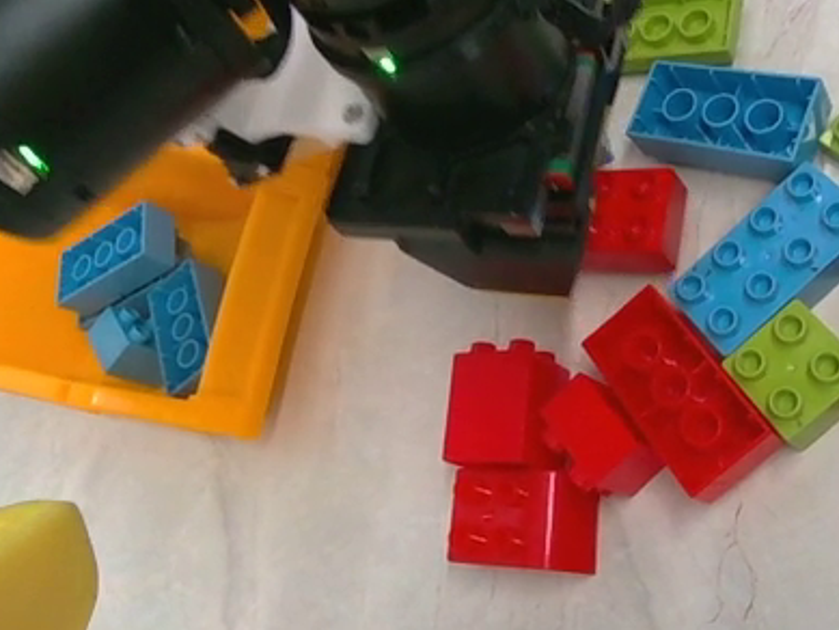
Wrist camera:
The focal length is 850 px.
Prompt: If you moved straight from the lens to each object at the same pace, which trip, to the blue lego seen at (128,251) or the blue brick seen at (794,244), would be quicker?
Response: the blue brick

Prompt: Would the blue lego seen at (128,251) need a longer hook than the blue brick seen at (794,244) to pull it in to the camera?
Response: yes

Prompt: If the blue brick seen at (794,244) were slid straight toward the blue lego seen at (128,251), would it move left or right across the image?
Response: left

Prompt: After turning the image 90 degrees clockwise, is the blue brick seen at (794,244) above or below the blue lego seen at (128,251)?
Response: below

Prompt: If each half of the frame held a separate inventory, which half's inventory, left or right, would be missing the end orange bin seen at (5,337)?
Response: right

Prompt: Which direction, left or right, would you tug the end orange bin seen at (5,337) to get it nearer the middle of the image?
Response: right

